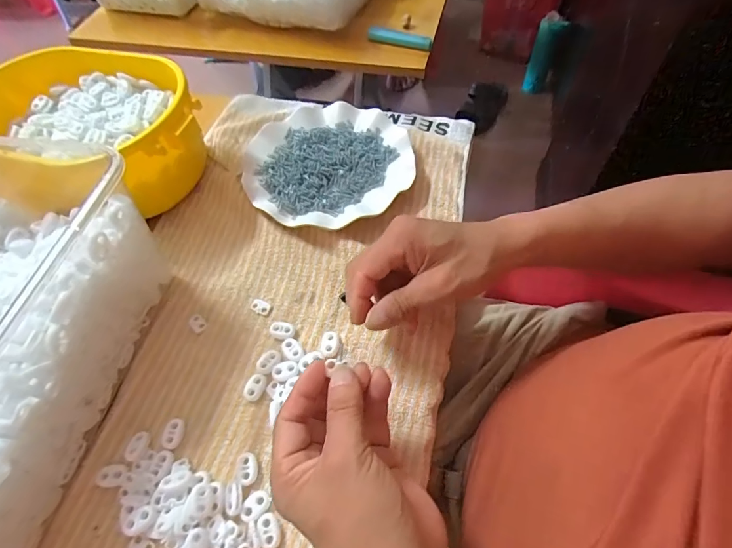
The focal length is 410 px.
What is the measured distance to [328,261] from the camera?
1.315 ft

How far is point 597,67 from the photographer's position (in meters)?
0.811

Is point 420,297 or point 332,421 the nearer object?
point 332,421

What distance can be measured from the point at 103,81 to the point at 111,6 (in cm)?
39.3

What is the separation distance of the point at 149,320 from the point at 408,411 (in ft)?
0.790

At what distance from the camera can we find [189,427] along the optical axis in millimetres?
325

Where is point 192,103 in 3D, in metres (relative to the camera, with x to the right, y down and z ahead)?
(-0.170, -0.166, 0.399)

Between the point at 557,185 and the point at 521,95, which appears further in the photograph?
the point at 521,95

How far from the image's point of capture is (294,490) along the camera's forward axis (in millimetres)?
229

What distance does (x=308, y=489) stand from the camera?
225 millimetres

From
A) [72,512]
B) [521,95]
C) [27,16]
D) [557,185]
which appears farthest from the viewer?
[27,16]

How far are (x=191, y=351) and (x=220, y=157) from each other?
244mm

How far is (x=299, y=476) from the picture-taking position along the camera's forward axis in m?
0.233

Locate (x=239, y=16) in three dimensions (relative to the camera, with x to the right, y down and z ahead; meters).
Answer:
(-0.202, -0.412, 0.652)

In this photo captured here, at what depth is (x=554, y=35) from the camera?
114.0cm

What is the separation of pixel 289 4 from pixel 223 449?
0.593m

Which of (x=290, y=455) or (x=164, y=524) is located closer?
(x=290, y=455)

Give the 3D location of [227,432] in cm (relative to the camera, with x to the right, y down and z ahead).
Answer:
(-11.0, 12.5, 32.3)

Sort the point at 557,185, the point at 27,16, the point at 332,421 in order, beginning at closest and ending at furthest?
the point at 332,421
the point at 557,185
the point at 27,16

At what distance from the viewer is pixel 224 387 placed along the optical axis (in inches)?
13.45

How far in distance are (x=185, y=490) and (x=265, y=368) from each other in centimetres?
10.2

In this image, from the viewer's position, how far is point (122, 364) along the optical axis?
1.109 feet

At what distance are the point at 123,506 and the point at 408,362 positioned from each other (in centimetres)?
23.3
